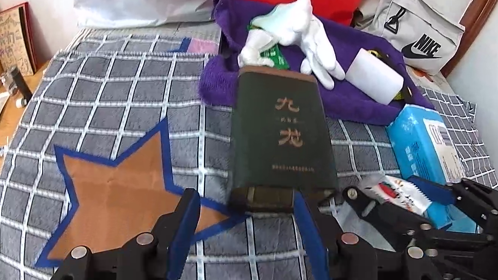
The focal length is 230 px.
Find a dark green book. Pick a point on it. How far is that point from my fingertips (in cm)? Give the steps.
Where the fingertips would meet: pixel (246, 196), depth ≈ 13.1 cm
Dark green book: pixel (281, 150), depth ≈ 16.4 cm
Forward = object depth - fingertip depth = 16.4 - 13.1 = 3.3 cm
Right of the fingertips ≈ 2.4 cm
Down from the fingertips ≈ -2.5 cm
Straight-line distance = sqrt(forward^2 + right^2 + down^2) = sqrt(3.3^2 + 2.4^2 + (-2.5)^2) = 4.8 cm
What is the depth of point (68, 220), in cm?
15.0
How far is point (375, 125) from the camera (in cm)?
29.0
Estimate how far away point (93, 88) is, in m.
0.234
